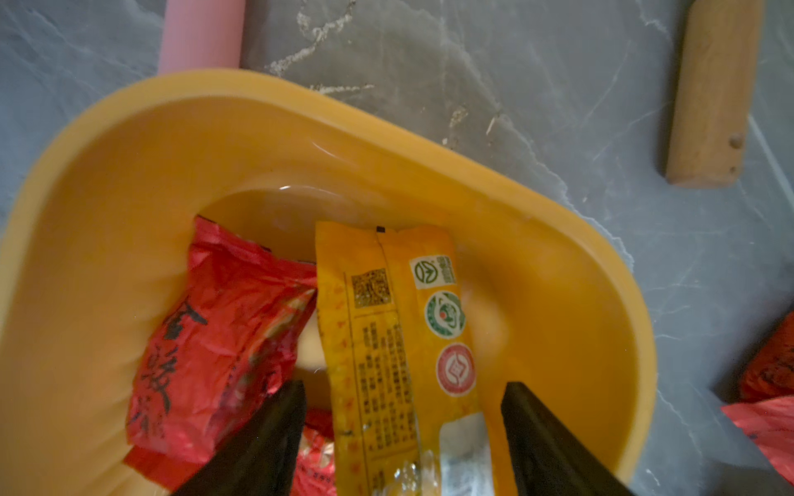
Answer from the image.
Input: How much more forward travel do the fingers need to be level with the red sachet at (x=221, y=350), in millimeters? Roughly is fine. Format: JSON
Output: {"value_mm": 6}
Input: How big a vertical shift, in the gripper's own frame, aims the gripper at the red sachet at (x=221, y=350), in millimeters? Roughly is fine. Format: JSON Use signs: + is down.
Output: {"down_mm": -15}
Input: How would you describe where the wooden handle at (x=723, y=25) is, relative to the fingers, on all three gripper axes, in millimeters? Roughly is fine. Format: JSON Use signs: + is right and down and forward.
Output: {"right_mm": 140, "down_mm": -112, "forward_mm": 83}
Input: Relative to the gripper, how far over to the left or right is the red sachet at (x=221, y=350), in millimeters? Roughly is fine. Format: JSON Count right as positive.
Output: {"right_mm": -60}
